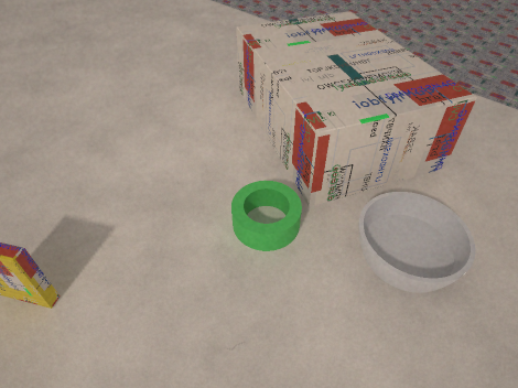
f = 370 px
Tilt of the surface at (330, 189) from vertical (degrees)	0
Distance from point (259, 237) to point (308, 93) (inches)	4.3
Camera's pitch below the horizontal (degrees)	47
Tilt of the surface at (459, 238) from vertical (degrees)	13
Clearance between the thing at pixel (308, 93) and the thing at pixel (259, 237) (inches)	0.4
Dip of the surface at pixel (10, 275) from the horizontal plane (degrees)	90
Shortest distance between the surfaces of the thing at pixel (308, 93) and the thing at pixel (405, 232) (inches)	0.9
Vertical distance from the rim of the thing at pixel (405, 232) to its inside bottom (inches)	0.7
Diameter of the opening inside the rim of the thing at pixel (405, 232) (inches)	2.6
